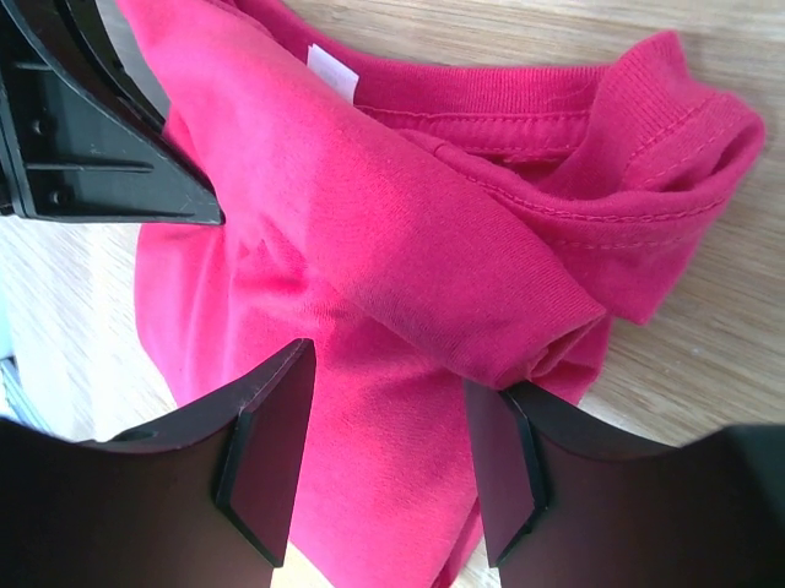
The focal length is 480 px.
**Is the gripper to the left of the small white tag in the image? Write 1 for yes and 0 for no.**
0

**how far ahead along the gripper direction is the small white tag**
Roughly 8.3 cm.

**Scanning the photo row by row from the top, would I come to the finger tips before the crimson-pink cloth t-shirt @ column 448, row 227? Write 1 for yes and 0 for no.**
0.

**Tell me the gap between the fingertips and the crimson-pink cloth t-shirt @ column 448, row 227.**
Roughly 5.5 cm.

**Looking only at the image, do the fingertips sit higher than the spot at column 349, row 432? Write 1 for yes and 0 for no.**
1.

